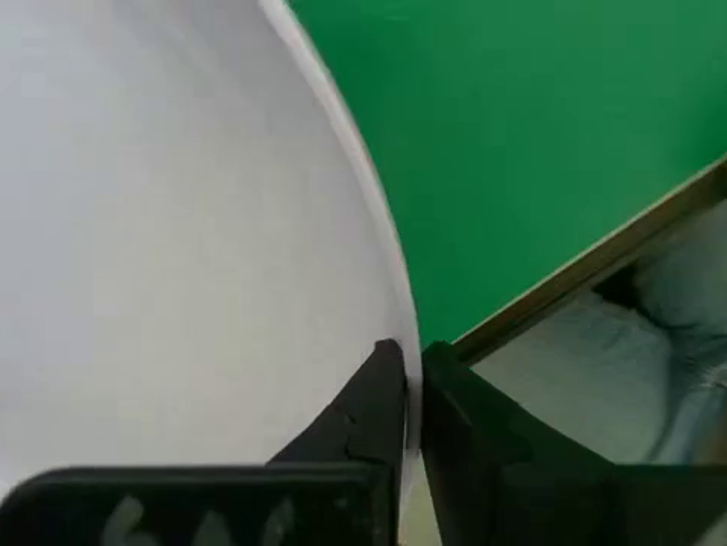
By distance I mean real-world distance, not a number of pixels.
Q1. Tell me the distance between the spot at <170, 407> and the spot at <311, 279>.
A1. Around 2.8 in.

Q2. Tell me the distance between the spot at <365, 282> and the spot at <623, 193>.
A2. Around 6.5 in.

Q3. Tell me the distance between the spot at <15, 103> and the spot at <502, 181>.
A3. Around 6.8 in.

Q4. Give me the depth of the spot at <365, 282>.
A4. Looks like 4.6 in.

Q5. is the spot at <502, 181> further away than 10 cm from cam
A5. Yes

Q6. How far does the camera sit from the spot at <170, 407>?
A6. The camera is 6.2 in from the spot at <170, 407>.

